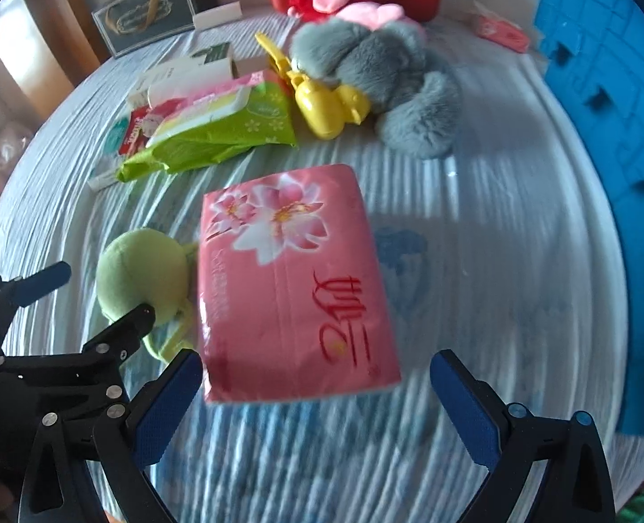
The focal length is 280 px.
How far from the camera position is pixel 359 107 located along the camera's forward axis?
0.179 metres

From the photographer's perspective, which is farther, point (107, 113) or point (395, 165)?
point (107, 113)

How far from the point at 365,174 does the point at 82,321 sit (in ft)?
0.858

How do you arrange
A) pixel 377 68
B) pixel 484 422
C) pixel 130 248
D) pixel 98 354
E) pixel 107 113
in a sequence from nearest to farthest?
1. pixel 484 422
2. pixel 98 354
3. pixel 130 248
4. pixel 377 68
5. pixel 107 113

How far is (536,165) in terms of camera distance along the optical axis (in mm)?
204

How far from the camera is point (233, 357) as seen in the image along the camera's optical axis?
0.105 metres

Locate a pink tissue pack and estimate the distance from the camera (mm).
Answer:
(290, 288), 114 mm

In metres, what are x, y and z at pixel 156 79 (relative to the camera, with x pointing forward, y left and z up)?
(0.237, 0.199, 0.225)

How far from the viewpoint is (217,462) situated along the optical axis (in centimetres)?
12.7

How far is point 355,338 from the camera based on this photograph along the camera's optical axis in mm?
105

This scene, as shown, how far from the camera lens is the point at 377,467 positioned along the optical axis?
0.125 m

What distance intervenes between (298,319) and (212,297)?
41 mm

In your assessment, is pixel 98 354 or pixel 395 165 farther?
pixel 395 165

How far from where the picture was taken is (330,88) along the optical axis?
177mm

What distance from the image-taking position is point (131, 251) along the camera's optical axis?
0.432 feet

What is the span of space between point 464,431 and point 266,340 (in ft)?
0.275

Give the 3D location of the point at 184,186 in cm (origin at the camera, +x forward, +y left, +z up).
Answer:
(20.4, 11.4, 6.4)

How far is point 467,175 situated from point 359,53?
128 mm

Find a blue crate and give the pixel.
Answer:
(613,122)
